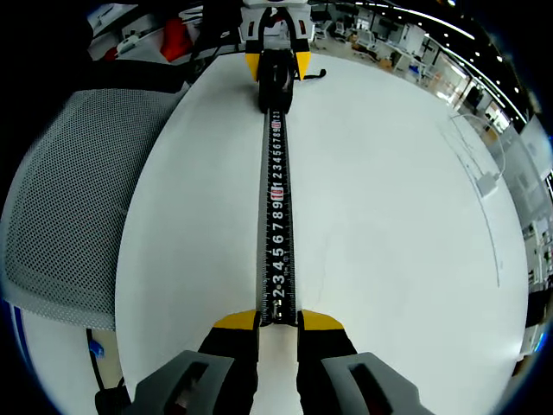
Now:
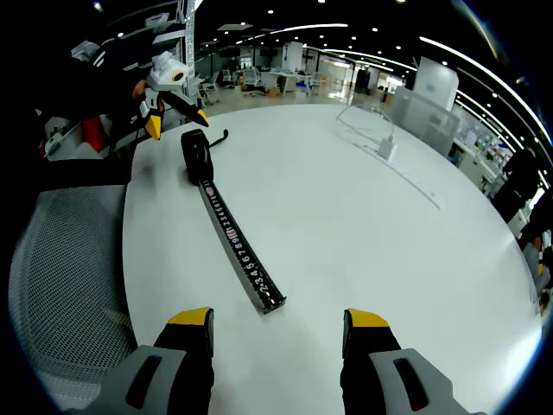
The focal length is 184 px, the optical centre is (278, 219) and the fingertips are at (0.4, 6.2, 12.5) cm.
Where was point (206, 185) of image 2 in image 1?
[275, 117]
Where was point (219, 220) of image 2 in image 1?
[271, 167]
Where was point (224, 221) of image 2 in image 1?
[275, 172]
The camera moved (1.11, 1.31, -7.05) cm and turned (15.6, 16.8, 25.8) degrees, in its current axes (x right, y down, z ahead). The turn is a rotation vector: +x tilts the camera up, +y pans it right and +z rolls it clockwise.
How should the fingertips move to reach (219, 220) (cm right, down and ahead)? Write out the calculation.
Match in image 1: (271, 167)
Lens distortion: small
Corrected for the turn = (271, 167) rotated by (-15.6, -16.8, -25.8) degrees = (206, 236)
Parallax in y = 236 - 220 = 16 px
Pixels from centre = 236 - 219 = 17 px
Depth = (focal length * move down - pixels from centre * move ahead) / parallax = (184 * 1.31 - 17 * (-7.05)) / 16 = (241.04 - (-119.85)) / 16 = 360.89 / 16 = 22.6 cm
Right of the camera: about -7.5 cm
Down from the camera: about 0.0 cm
From the fingertips = (right, down, depth) - fingertips = (-7.5, 0.0, 22.6) - (0.4, 6.2, 12.5) = (-7.9, -6.2, 10.1) cm
Between the fingers? no
